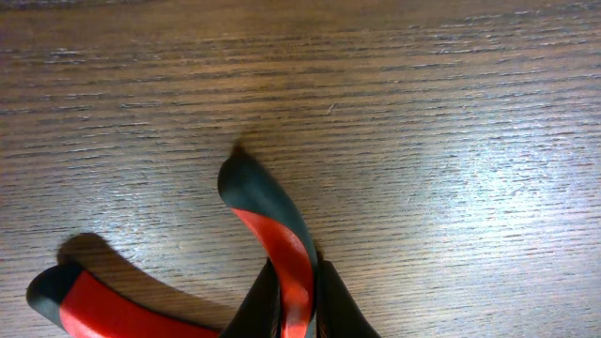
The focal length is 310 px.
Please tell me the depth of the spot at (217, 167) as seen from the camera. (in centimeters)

The spot at (217, 167) sits about 8 cm away.

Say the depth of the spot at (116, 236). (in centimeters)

Its depth is about 9 cm.

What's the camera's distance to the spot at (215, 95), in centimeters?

7 cm, roughly.

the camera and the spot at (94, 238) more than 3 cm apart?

yes

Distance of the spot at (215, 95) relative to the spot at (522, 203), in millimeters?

My estimate is 94 mm.

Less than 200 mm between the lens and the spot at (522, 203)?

yes

